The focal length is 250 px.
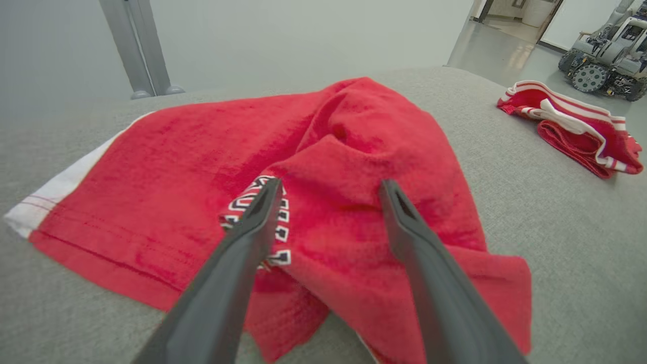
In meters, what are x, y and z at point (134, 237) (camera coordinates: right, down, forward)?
(-0.106, 0.037, 0.135)

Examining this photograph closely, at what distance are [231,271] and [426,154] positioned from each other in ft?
0.318

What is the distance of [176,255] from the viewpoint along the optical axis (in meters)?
0.132

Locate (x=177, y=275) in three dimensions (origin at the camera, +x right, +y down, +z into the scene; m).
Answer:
(-0.075, 0.054, 0.126)

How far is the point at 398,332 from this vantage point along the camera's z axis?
0.091 m

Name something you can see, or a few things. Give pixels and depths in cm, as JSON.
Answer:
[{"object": "garment", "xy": [176, 167], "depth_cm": 16.2}]

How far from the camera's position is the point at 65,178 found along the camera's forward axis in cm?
15.0

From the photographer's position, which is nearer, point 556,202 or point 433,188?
point 433,188

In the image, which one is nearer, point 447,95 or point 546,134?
point 546,134

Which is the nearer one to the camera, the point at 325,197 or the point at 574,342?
the point at 325,197

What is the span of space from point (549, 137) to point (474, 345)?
384 mm

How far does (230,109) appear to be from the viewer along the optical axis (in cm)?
17.9

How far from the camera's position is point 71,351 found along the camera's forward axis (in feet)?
0.330

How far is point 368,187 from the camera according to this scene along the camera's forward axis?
107 millimetres

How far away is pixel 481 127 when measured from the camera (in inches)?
12.55

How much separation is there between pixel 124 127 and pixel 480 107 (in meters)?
0.452

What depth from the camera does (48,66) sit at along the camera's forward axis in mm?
414

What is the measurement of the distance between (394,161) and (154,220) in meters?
0.137
